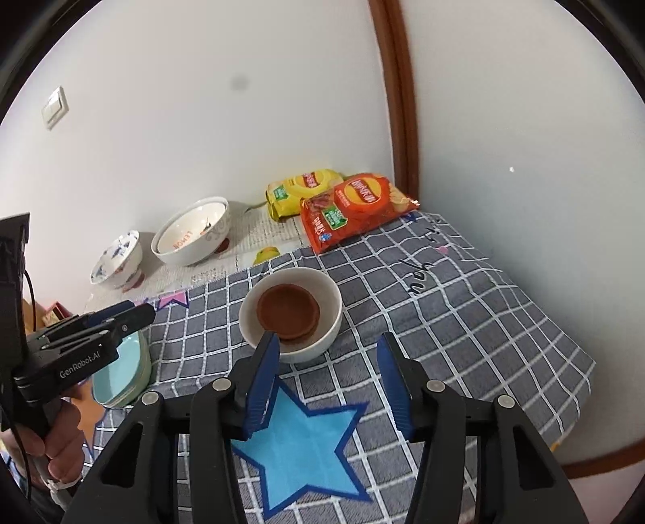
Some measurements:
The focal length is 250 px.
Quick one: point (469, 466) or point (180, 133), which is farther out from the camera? point (180, 133)
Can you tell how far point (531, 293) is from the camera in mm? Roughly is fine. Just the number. 338
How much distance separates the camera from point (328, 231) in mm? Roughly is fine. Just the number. 389
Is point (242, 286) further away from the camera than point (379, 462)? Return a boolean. True
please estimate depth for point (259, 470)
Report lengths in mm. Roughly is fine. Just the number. 198
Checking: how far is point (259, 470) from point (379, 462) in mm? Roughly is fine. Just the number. 127
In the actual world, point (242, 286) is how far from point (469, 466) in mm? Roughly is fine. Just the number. 399
